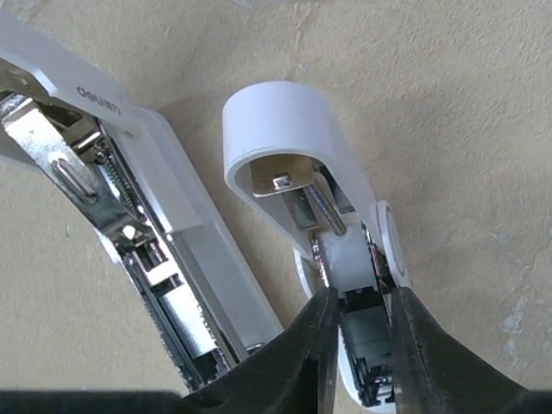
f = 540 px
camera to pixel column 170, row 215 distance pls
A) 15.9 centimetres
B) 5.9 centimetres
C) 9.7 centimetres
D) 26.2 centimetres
A
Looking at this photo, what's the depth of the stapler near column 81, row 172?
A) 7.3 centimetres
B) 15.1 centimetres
B
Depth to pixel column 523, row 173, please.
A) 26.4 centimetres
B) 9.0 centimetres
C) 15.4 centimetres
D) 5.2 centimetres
C
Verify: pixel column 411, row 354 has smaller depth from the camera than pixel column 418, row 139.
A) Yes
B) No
A
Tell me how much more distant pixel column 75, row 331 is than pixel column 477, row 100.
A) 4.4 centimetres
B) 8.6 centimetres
A
